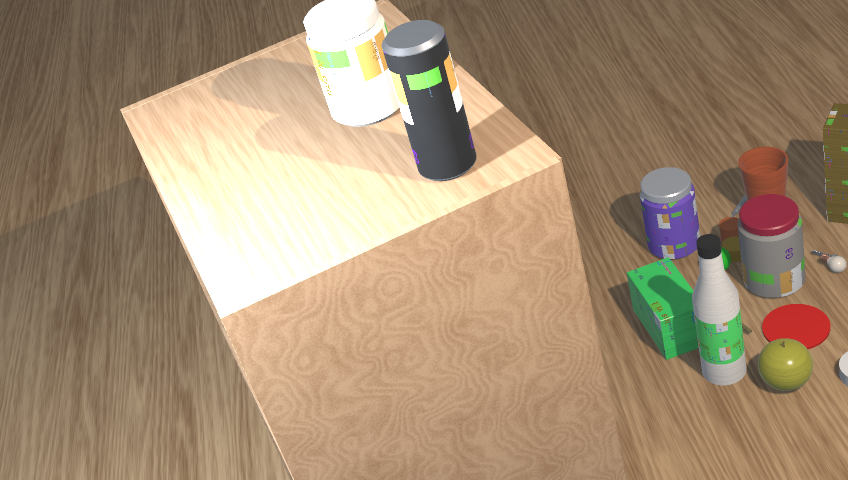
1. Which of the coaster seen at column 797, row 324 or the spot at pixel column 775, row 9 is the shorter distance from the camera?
The closer one is the coaster seen at column 797, row 324.
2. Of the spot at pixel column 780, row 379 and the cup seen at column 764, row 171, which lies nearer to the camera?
The spot at pixel column 780, row 379 is closest.
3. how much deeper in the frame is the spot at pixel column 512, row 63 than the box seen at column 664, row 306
I'd say 77 centimeters.
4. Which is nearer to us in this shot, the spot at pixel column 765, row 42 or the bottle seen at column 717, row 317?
The bottle seen at column 717, row 317 is in front.
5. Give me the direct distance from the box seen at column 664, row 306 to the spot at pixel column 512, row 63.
Somewhere around 91 centimeters.
